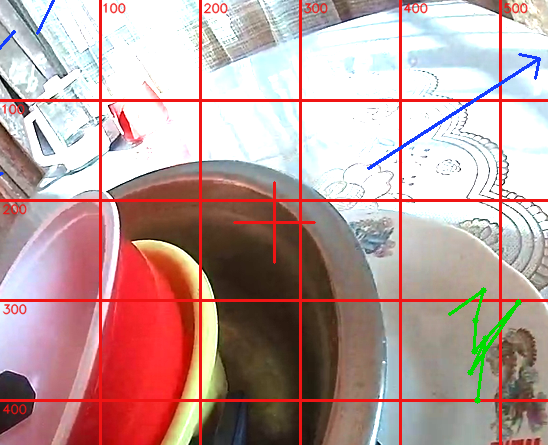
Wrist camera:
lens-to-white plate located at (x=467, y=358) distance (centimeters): 14.6
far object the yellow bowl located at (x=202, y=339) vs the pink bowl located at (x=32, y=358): pink bowl
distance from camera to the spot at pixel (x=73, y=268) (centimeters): 14.7
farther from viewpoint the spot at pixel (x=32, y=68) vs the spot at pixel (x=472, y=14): spot at pixel (x=32, y=68)
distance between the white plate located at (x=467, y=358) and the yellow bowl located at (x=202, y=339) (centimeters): 10.7
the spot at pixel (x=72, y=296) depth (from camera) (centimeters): 14.9
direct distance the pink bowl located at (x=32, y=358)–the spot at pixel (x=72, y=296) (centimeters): 3.2
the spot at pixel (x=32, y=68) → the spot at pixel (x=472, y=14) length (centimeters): 111.5
